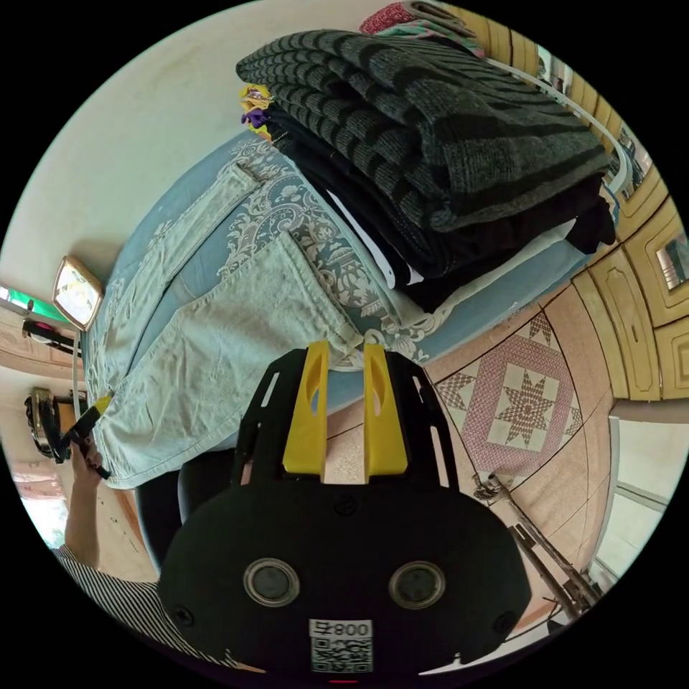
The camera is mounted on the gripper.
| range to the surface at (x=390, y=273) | 17 cm. |
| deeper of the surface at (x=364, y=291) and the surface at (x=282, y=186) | The surface at (x=282, y=186). |
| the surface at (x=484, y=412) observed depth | 69 cm. |
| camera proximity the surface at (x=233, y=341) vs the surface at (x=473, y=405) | The surface at (x=233, y=341). |
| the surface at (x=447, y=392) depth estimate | 72 cm. |
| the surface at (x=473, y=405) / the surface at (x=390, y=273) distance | 76 cm. |
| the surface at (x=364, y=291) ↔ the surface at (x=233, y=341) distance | 19 cm. |
